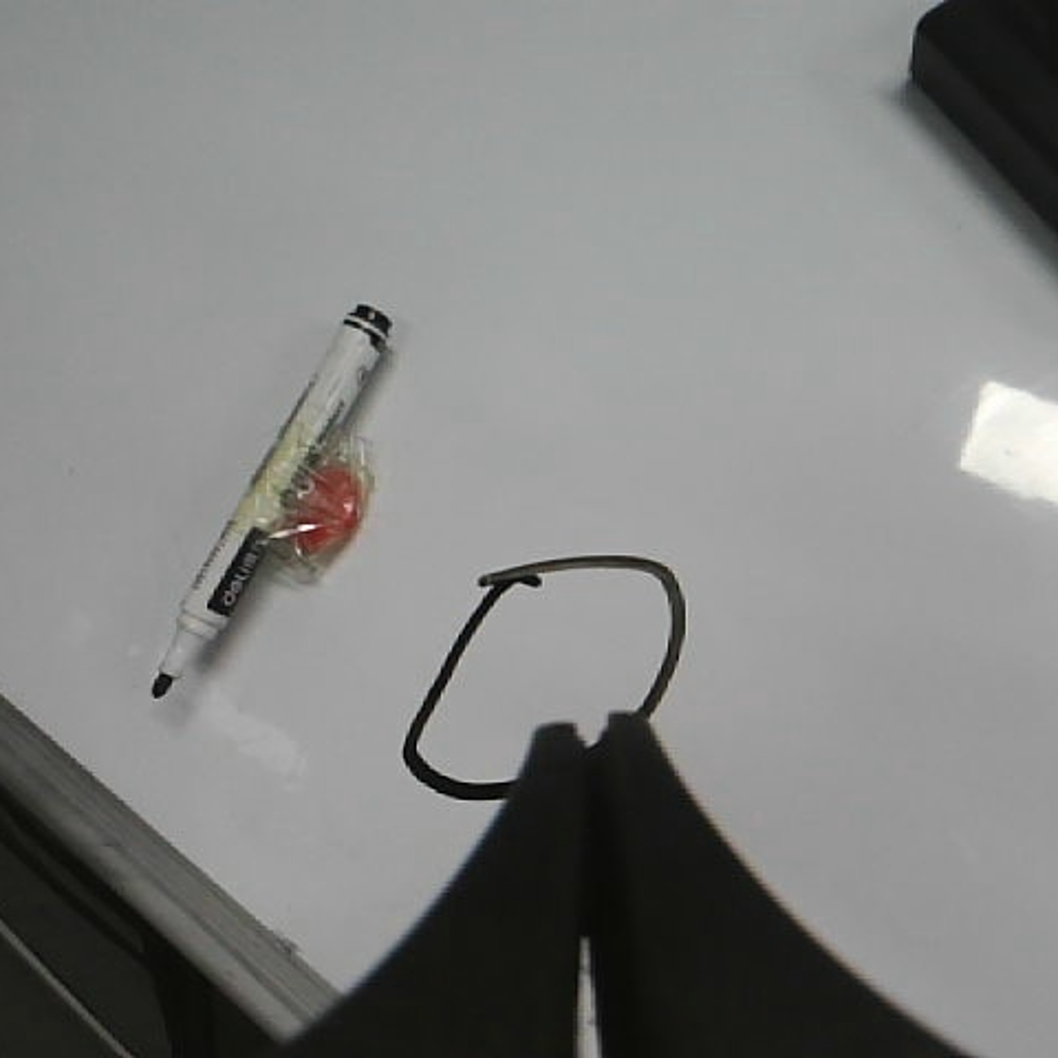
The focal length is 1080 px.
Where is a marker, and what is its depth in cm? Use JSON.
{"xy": [329, 397], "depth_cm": 35.0}
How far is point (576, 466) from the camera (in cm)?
35.1
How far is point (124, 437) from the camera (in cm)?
39.0
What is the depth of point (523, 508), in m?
0.35
